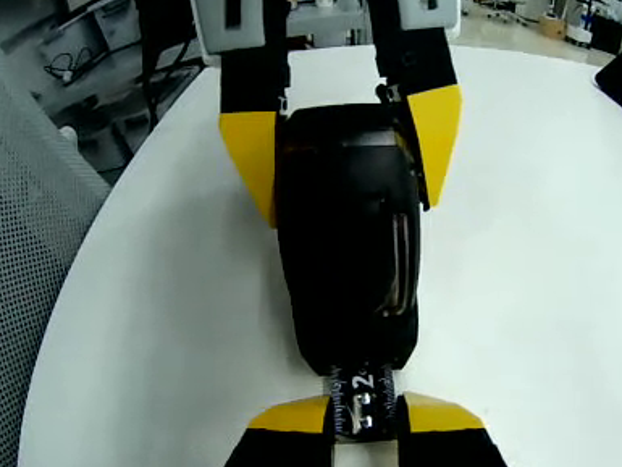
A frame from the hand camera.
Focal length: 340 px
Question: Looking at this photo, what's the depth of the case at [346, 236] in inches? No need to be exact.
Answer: 4

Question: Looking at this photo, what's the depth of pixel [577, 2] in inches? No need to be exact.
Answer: 107

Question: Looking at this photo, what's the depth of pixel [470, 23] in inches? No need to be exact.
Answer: 129

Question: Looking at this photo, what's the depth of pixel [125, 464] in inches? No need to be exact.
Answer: 4

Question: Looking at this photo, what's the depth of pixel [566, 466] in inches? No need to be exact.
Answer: 3

